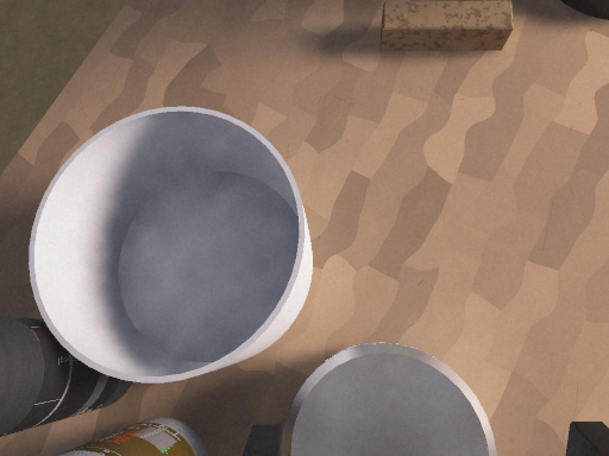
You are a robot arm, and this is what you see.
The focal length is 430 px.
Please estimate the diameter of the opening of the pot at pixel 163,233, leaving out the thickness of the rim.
10.4 centimeters
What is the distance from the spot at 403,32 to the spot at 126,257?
19.4 centimeters
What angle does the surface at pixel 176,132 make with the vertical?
1°
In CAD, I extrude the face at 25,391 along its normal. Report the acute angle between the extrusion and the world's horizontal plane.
0°
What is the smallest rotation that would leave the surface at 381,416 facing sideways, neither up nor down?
90°
